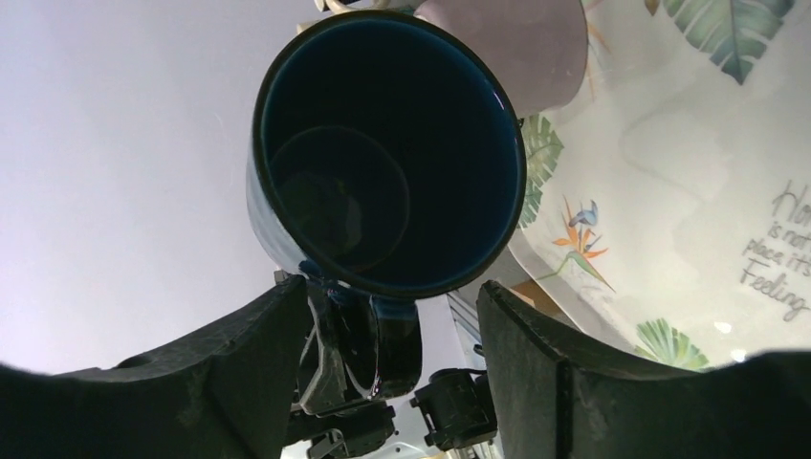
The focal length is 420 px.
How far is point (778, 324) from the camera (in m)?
0.189
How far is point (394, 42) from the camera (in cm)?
14.0
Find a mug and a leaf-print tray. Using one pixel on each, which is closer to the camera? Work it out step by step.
Mug: at (386, 163), depth ~ 19.1 cm
Leaf-print tray: at (660, 243), depth ~ 24.1 cm
Depths: 19.1 < 24.1
Closer to the camera: mug
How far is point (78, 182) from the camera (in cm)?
64.4
